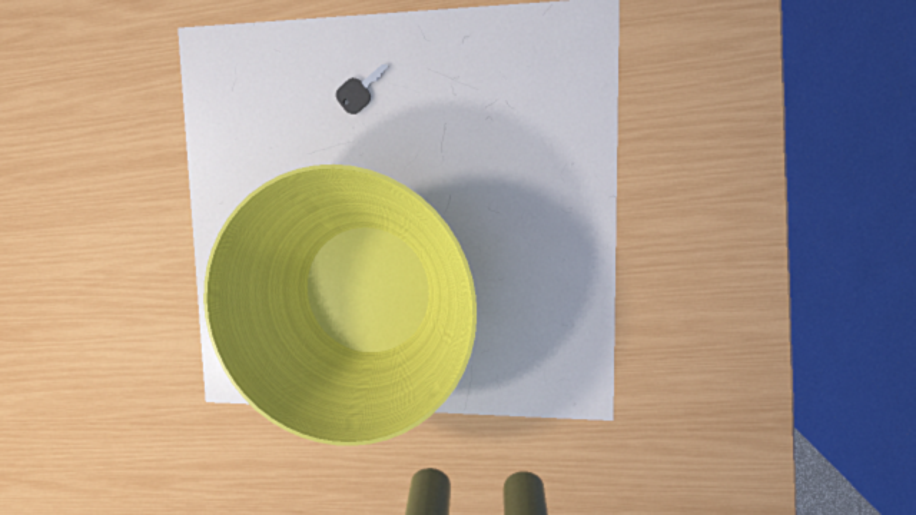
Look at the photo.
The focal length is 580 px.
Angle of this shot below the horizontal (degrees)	78°
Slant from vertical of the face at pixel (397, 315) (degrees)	90°
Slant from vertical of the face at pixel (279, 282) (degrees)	37°
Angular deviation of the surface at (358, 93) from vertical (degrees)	89°
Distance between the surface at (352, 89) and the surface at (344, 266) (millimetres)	126 millimeters
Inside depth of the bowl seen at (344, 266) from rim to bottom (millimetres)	64 millimeters
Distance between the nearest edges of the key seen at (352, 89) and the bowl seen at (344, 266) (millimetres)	62 millimeters
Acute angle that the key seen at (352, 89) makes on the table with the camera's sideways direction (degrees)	38°
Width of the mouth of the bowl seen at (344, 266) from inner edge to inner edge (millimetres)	173 millimeters
